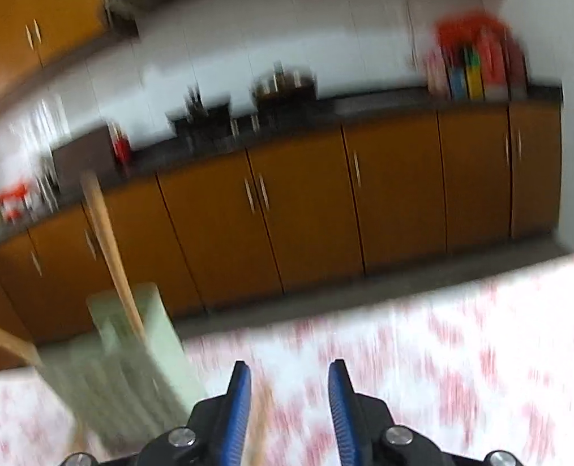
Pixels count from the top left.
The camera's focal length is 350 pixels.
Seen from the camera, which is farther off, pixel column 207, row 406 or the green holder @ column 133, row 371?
the green holder @ column 133, row 371

